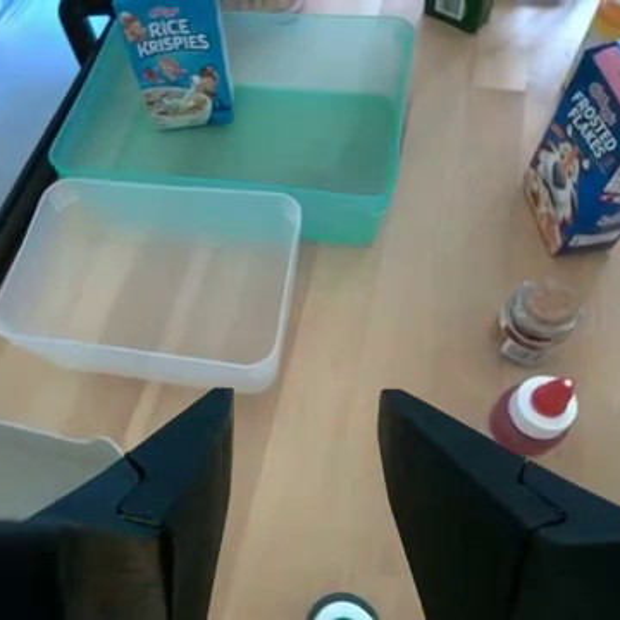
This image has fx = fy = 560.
est. length of the spice jar @ 541,312 (cm) = 5.8
the spice jar @ 541,312 width (real) (cm) = 3.8
front-most of the spice jar @ 541,312, the small bottle @ 533,414 = small bottle
